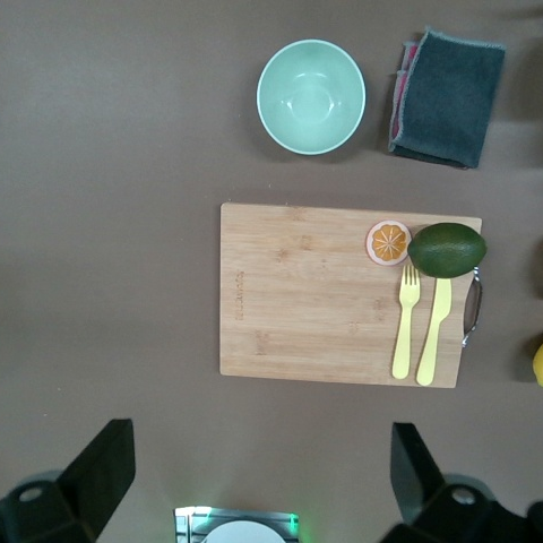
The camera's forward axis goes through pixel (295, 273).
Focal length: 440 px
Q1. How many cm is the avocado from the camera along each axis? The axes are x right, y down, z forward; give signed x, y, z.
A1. (17.1, -2.6, 49.7)

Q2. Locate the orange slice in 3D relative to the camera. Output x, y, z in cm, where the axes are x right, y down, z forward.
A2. (11.7, -3.7, 55.1)

